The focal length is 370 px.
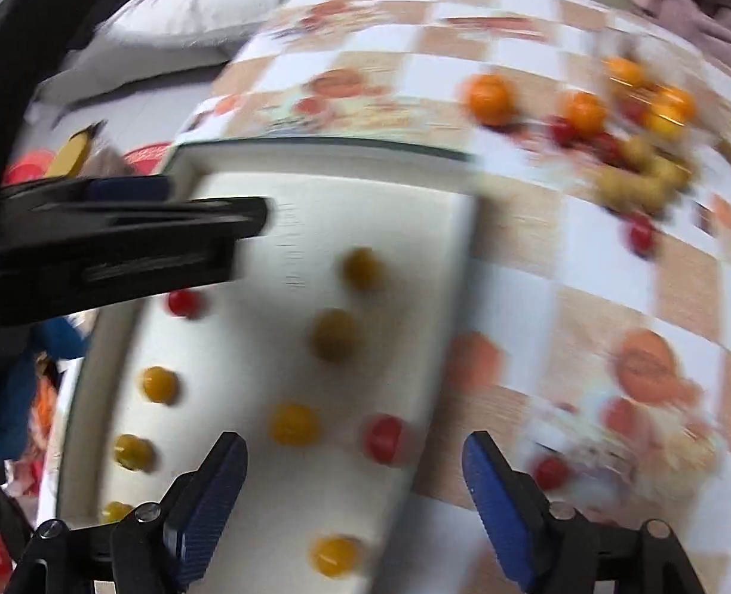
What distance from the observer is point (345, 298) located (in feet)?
0.663

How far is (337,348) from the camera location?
186 millimetres

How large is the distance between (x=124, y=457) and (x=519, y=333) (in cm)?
24.2

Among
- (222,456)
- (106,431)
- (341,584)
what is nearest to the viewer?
(222,456)

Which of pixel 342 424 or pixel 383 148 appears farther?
pixel 383 148

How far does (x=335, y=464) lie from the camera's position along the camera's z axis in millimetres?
171

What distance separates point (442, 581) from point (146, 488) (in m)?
0.190

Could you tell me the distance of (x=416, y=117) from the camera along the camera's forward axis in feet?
0.812

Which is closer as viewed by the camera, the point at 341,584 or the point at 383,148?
the point at 341,584

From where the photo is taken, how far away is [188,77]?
4.325 feet

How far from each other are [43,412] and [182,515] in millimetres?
461

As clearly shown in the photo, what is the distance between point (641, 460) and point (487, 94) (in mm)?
245

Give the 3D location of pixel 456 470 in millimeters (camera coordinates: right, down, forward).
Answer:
(47, 86, 165)

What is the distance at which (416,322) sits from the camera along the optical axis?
0.191 meters

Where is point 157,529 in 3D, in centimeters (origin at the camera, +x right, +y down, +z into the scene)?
(-4.8, 5.1, 6.1)

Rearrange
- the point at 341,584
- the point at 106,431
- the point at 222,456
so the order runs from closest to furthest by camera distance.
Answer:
the point at 222,456
the point at 341,584
the point at 106,431

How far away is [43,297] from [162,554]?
0.225 feet

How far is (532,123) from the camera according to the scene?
0.231m

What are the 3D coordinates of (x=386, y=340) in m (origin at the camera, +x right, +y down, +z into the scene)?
(0.011, 0.023, 0.190)

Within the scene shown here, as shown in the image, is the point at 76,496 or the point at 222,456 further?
the point at 76,496

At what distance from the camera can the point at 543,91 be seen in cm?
24.1

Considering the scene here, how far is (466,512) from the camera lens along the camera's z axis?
0.156 meters

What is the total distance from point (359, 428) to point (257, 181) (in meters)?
0.181
